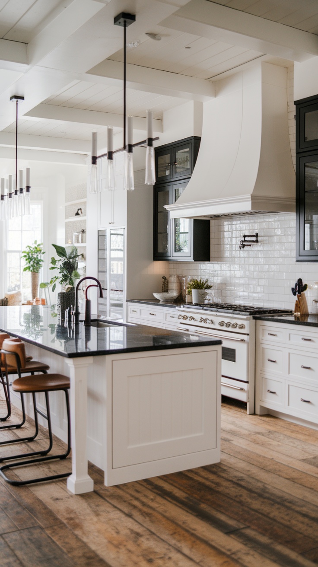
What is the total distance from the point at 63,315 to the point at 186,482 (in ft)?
6.05

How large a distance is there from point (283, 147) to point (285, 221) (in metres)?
0.74

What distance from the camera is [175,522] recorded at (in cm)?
279

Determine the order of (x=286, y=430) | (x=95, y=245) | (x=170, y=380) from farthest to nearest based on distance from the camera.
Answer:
1. (x=95, y=245)
2. (x=286, y=430)
3. (x=170, y=380)

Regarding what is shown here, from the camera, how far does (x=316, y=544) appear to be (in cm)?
256

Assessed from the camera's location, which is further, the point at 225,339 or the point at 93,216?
the point at 93,216

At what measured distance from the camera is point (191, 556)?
2461mm

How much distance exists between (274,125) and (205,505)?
3.70 metres

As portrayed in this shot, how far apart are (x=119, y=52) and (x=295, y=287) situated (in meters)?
2.73

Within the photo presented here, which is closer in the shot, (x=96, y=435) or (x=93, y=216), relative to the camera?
(x=96, y=435)

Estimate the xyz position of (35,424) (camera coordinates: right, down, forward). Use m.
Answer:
(-0.97, 1.11, 4.17)

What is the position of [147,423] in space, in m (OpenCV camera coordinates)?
(-0.07, 0.88, 3.34)

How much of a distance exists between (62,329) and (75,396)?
1014 mm

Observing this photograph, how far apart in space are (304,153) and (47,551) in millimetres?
3812

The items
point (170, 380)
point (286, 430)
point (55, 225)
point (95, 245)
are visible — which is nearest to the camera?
point (170, 380)

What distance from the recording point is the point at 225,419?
4.78 metres

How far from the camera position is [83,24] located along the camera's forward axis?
3.54 meters

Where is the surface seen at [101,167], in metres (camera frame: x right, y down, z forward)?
(-0.84, -1.69, 7.72)

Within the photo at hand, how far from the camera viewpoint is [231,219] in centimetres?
614

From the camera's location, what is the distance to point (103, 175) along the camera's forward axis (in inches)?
300

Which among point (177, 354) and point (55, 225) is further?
point (55, 225)

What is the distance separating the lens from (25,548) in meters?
2.53

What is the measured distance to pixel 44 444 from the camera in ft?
13.4
